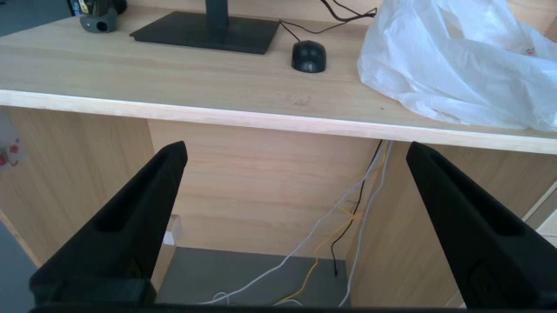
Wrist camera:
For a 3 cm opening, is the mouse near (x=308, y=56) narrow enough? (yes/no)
No.

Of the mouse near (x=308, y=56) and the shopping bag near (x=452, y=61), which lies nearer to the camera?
The shopping bag.

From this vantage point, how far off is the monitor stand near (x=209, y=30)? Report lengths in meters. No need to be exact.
0.49 m.

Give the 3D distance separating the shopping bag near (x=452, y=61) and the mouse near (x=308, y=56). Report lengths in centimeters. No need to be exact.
18 cm.

